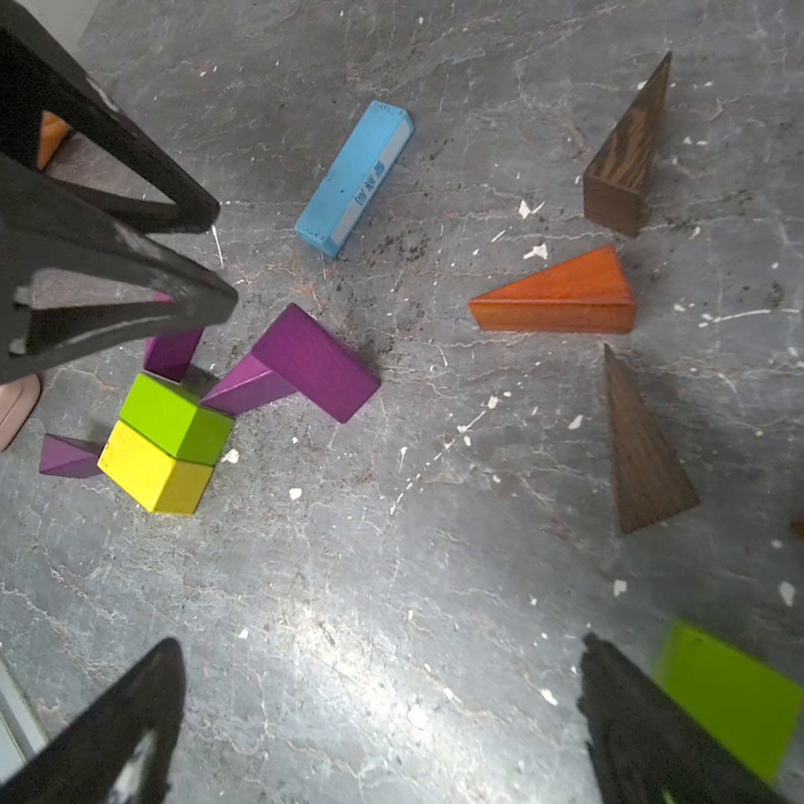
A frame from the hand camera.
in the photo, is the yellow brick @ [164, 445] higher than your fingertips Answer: Yes.
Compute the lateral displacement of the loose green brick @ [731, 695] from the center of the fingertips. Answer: Something like 9.7 centimeters to the right.
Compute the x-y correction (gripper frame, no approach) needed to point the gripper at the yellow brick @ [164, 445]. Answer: Shift 12.7 centimeters to the left and 4.3 centimeters down.
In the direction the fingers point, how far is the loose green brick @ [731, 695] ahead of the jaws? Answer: About 1.9 centimeters.
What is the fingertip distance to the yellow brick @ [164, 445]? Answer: Estimated at 20.1 centimeters.
